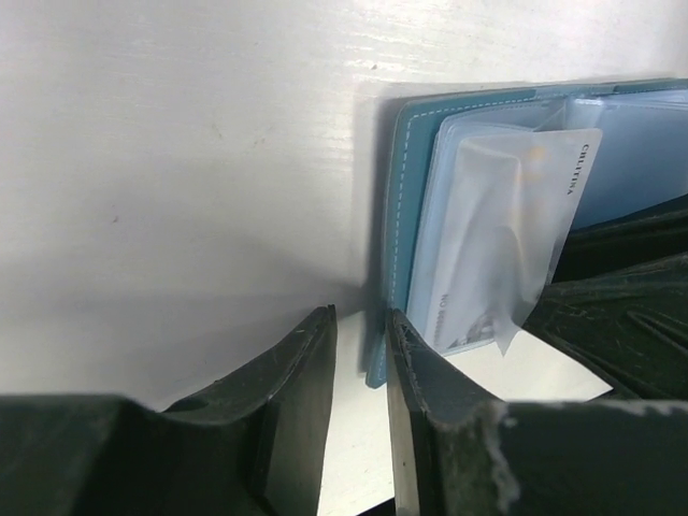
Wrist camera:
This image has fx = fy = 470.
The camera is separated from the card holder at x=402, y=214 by 5.5 in.
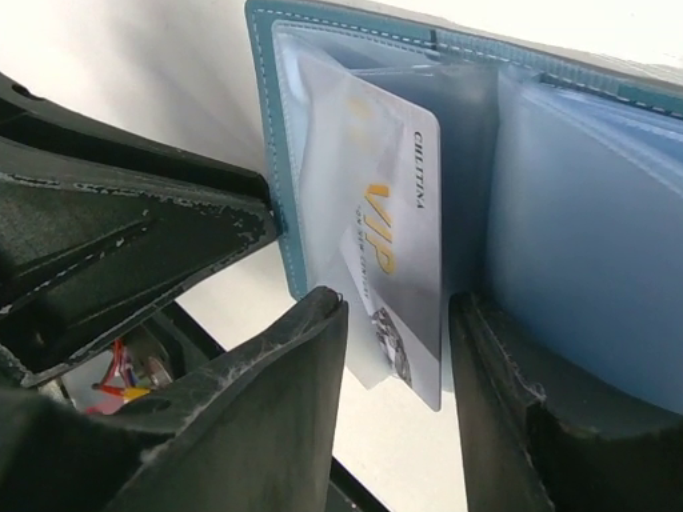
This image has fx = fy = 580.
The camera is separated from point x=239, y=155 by 8.2 in.
